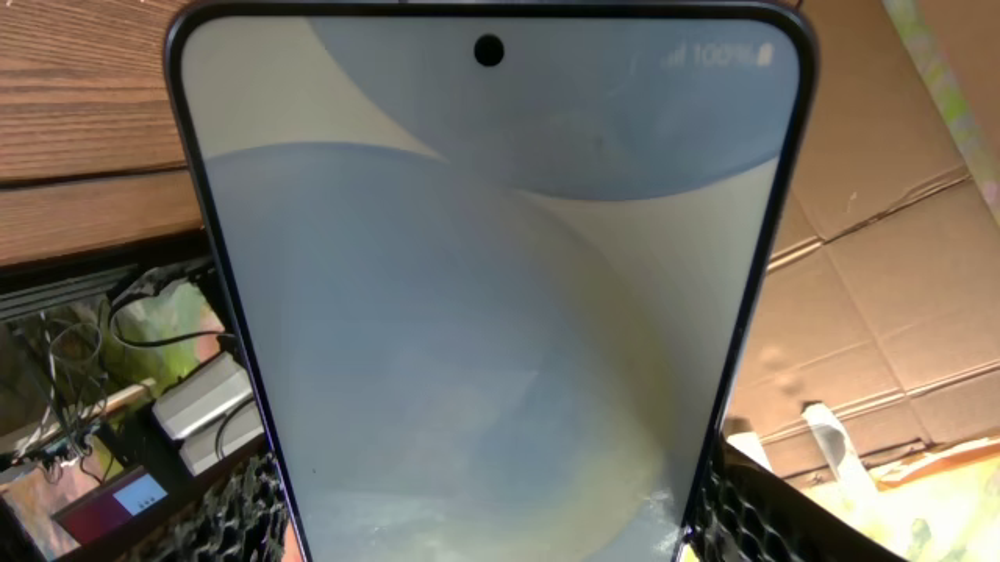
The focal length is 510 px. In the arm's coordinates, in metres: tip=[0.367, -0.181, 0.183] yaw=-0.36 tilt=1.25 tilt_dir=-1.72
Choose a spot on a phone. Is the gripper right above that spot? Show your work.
Phone: pixel (491, 172)
Spot straight below the gripper: (496, 461)
Offset right in the image ≈ 0.025 m
Offset up in the image ≈ 0.029 m
Image right, in the arm's axes = (cos(yaw), sin(yaw)) = (cos(-0.36), sin(-0.36)) = (0.936, -0.352)
Image up, in the arm's axes = (-sin(yaw), cos(yaw)) = (0.352, 0.936)
Move = offset right × image right + offset up × image up = 0.025 × (0.936, -0.352) + 0.029 × (0.352, 0.936) = (0.034, 0.018) m
New position = tip + move = (0.367, -0.181) + (0.034, 0.018) = (0.401, -0.163) m
Distance to move = √(0.034² + 0.018²) = 0.038 m
Lined up (within 0.02 m)? 0.038 ≥ 0.02, so no
